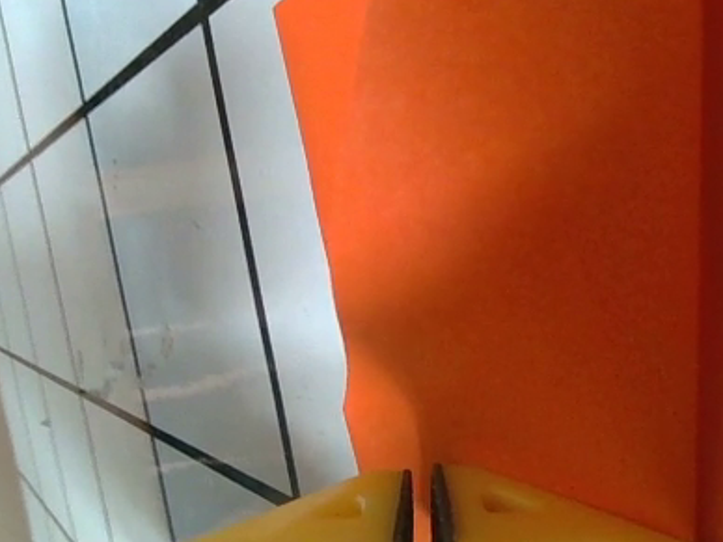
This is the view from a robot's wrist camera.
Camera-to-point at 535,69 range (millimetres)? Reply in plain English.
Depth: 68 millimeters.
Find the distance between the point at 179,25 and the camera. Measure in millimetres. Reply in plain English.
Close to 152 millimeters.
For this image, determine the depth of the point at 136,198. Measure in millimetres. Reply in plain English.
I'd say 198 millimeters.
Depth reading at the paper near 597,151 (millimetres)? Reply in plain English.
Somewhere near 65 millimeters.
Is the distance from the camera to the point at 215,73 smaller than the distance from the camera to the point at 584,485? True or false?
False.
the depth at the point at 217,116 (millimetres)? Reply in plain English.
Approximately 145 millimeters.
